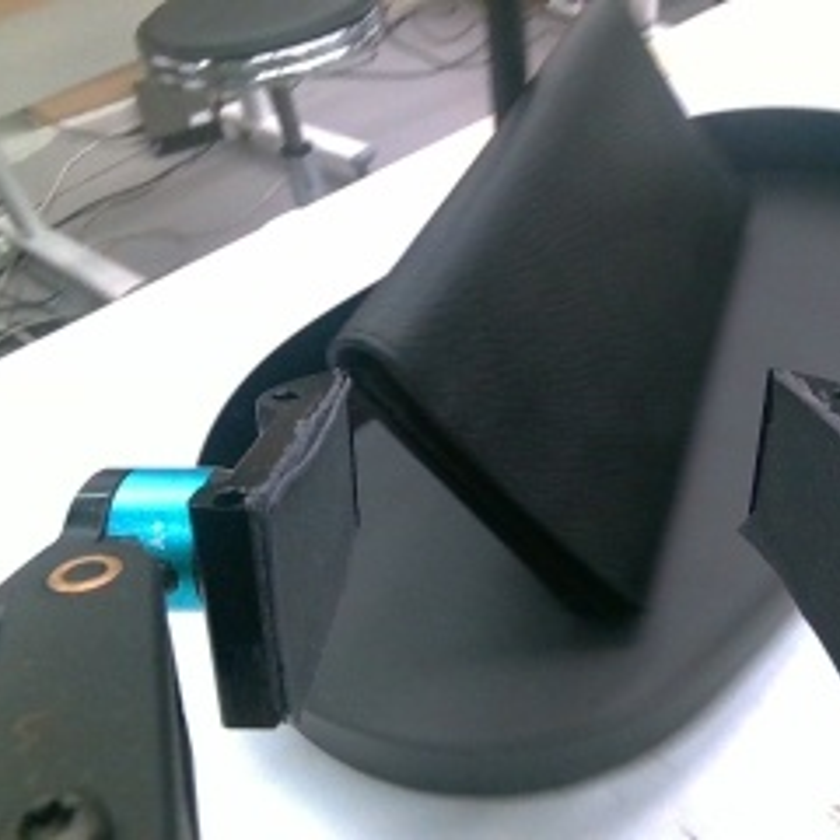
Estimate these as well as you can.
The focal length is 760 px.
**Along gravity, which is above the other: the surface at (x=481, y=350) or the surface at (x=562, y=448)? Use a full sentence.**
Of the surface at (x=481, y=350) and the surface at (x=562, y=448), the surface at (x=481, y=350) is higher.

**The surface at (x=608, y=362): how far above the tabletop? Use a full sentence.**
Relative to the tabletop, the height of the surface at (x=608, y=362) is 3.9cm.

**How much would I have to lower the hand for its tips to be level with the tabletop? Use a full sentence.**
The tool tip's height over the tabletop is 8.6cm.

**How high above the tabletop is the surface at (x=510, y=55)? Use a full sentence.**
Measured up from the tabletop, the surface at (x=510, y=55) is at 9.1cm.

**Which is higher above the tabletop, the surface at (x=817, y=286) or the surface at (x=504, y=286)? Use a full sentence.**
Of the surface at (x=817, y=286) and the surface at (x=504, y=286), the surface at (x=504, y=286) is higher.

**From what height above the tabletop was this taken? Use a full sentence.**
The lens's height over the tabletop is 17.3cm.

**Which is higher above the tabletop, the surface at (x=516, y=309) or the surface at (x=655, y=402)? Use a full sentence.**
The one that's higher is the surface at (x=516, y=309).

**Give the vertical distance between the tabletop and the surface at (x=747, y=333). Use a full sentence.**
Relative to the tabletop, the height of the surface at (x=747, y=333) is 0.0cm.

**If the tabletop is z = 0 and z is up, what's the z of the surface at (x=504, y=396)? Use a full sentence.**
Relative to the tabletop, the height of the surface at (x=504, y=396) is 5.8cm.

